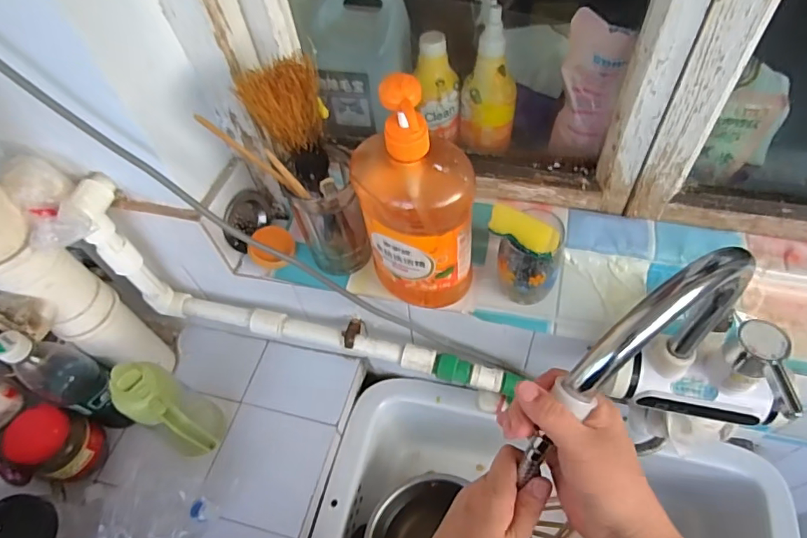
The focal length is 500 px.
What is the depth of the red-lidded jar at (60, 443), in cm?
65.0
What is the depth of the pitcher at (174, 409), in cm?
62.5
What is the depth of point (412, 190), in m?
0.46
